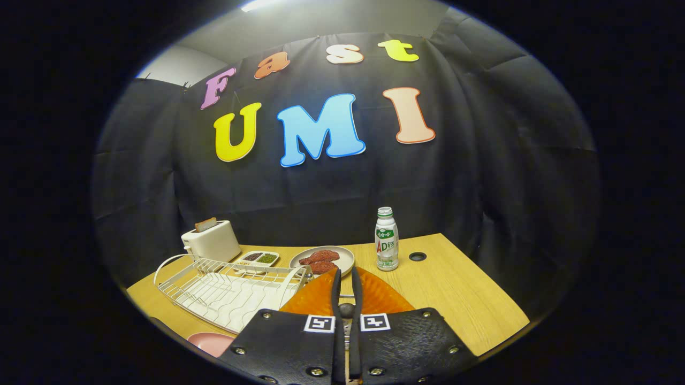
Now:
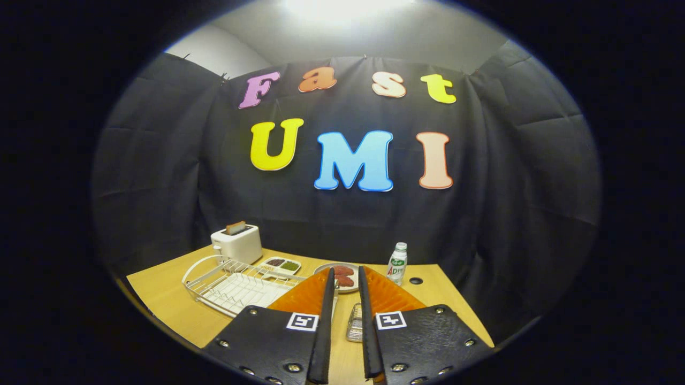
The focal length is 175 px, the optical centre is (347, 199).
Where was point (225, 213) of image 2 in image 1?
[203, 216]
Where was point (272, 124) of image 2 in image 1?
[231, 115]
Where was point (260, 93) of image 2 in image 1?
[219, 90]
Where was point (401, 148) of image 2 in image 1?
[368, 107]
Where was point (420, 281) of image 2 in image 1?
[424, 256]
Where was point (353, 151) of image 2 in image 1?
[315, 119]
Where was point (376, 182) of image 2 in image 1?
[346, 145]
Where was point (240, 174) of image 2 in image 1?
[209, 172]
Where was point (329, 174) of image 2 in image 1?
[294, 148]
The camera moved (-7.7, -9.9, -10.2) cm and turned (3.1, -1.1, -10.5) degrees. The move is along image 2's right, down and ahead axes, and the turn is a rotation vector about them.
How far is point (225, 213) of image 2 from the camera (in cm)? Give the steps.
In image 1: (203, 216)
Lens distortion: too large to triangulate
Depth ≈ 82.7 cm
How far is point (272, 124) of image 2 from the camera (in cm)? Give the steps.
In image 1: (231, 115)
Lens distortion: too large to triangulate
Depth ≈ 76.9 cm
